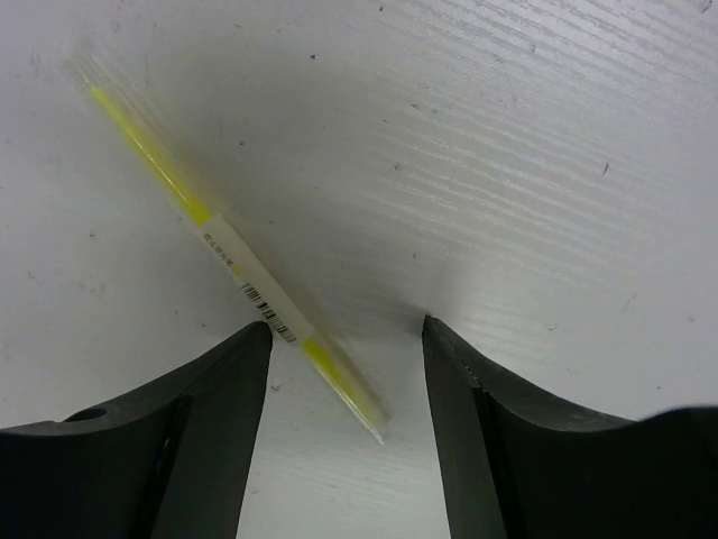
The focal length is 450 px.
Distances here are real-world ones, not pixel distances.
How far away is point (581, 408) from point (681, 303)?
0.098 meters

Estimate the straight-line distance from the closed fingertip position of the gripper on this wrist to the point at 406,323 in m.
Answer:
0.021

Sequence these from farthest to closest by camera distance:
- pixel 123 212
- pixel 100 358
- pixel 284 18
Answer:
1. pixel 100 358
2. pixel 123 212
3. pixel 284 18

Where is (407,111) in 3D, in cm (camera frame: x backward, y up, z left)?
(-12.4, 4.5, -1.3)

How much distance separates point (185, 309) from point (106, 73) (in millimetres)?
75

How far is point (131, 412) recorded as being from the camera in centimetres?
7.4

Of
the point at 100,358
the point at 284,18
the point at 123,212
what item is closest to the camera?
the point at 284,18

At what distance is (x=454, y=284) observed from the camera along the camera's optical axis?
5.71 inches

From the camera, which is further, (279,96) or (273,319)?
(273,319)

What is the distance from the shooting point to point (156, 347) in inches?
6.25

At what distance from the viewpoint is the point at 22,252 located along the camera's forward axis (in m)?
0.145

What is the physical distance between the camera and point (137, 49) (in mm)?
119

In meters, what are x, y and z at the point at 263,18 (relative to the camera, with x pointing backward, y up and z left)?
(-0.115, 0.067, 0.026)

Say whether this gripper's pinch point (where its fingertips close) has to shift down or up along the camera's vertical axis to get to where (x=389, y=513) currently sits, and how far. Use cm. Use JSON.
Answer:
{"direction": "down", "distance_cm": 8.5}

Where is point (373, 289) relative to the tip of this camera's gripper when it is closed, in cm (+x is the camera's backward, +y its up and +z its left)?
(0.3, 1.4, -0.9)

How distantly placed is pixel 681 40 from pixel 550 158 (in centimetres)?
4.2

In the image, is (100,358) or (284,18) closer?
(284,18)

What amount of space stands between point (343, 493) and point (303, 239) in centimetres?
11.4

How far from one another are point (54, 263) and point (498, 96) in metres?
0.149

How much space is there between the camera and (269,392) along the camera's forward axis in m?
0.165

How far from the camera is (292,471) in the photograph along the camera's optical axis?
182mm

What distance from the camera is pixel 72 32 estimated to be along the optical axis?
0.387 ft

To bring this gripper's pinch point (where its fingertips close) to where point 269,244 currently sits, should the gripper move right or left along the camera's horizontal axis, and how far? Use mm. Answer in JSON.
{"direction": "left", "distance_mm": 24}

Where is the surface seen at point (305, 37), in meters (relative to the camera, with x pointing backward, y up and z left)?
(-0.117, 0.062, 0.015)

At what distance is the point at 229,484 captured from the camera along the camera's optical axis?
10.3 centimetres

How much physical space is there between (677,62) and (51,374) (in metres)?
0.227

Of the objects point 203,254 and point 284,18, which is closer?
point 284,18
